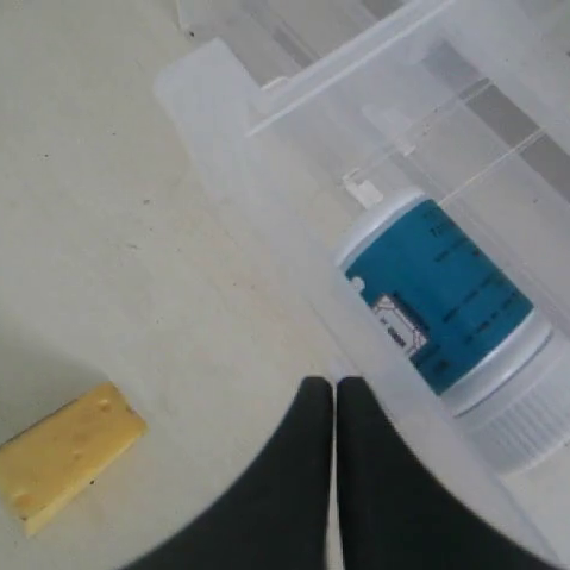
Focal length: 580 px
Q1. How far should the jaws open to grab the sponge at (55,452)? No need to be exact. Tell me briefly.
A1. The width across the sponge at (55,452) works out to 39 millimeters.

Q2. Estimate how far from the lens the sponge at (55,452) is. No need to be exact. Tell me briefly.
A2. The sponge at (55,452) is at a depth of 269 millimeters.

